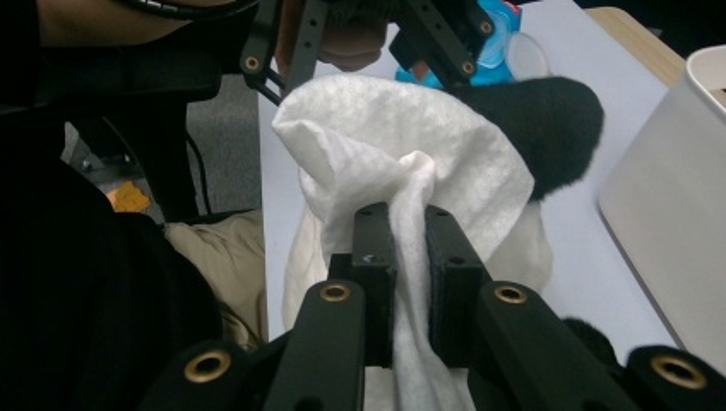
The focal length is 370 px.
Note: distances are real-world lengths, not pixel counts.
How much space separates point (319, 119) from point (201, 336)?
13.39 inches

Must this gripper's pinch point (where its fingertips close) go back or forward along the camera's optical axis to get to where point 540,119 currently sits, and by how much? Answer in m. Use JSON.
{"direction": "forward", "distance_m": 0.034}

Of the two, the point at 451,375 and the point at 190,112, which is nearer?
the point at 451,375

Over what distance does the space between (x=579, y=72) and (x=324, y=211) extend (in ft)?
1.680

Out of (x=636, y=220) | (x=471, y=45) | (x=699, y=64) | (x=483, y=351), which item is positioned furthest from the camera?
(x=636, y=220)

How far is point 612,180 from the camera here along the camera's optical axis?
32.7 cm

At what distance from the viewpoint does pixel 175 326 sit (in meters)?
0.348

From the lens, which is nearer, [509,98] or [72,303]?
[509,98]

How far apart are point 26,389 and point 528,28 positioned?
684mm

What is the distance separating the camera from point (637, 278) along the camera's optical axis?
31.5 cm

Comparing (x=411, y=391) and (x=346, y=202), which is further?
(x=346, y=202)

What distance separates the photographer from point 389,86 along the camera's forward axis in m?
0.104

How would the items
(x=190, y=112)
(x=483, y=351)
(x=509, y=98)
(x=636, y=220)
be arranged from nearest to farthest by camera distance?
(x=483, y=351) → (x=509, y=98) → (x=636, y=220) → (x=190, y=112)

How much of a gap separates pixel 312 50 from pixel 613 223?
31.2 cm

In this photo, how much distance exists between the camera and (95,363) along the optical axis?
298mm

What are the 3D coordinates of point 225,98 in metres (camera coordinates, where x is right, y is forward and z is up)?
(-0.577, 1.555, 0.448)

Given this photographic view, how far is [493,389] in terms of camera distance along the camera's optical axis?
63 mm

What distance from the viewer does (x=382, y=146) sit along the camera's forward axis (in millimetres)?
111

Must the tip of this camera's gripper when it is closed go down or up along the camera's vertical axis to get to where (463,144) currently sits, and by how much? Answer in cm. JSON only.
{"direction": "up", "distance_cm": 2.5}

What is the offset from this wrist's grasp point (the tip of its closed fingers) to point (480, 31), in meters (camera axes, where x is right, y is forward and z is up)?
(0.046, 0.062, 0.088)

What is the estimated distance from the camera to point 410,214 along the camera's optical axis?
0.097 metres

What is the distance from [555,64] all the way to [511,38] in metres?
0.122

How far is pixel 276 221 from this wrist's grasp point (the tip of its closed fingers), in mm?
263

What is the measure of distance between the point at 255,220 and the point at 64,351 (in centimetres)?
23.1

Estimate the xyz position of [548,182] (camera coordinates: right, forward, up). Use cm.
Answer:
(7.6, 15.2, 0.9)

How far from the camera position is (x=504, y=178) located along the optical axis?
0.122 m

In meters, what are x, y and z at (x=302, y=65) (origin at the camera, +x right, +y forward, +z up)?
(-0.026, 0.158, 0.059)
